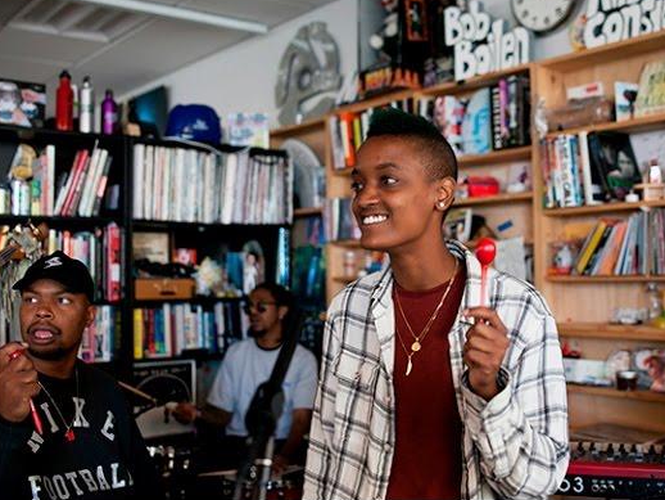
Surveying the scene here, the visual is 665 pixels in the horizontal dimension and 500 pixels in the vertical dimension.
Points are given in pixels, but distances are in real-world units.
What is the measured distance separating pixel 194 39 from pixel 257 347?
255 cm

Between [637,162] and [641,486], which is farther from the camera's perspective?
[637,162]

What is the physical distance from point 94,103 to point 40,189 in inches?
20.4

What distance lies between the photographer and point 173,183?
13.7ft

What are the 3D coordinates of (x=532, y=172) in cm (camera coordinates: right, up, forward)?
(83, 32, 344)

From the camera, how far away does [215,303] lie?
4.42m

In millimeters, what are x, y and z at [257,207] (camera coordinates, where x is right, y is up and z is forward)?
(-406, 230, 4543)

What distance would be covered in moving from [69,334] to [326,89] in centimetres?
302

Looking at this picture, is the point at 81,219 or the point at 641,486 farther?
the point at 81,219

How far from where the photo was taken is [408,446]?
1.47 metres

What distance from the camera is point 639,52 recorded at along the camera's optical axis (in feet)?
10.3

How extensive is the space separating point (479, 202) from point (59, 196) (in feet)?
5.97

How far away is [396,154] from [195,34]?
420cm

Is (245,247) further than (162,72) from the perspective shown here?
No

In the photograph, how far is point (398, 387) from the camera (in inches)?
59.8

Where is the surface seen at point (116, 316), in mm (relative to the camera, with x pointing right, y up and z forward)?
(-999, -308, 3913)

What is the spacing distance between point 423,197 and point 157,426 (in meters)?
2.79

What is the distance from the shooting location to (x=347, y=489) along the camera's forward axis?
1.58 meters

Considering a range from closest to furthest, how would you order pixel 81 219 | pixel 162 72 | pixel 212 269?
1. pixel 81 219
2. pixel 212 269
3. pixel 162 72

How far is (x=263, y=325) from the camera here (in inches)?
151

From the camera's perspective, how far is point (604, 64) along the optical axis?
3279 mm

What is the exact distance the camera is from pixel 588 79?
131 inches

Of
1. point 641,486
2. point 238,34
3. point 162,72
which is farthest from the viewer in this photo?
point 162,72
